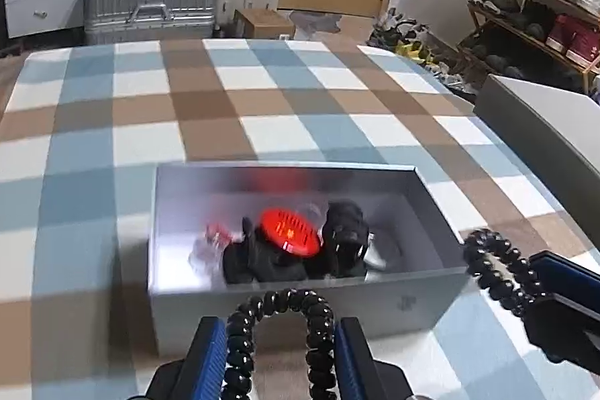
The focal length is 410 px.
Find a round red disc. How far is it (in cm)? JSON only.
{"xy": [288, 232], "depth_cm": 25.8}
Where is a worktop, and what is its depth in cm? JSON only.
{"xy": [64, 198], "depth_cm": 29.4}
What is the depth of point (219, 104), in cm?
42.5
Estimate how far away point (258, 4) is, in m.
1.560
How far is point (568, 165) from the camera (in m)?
0.433
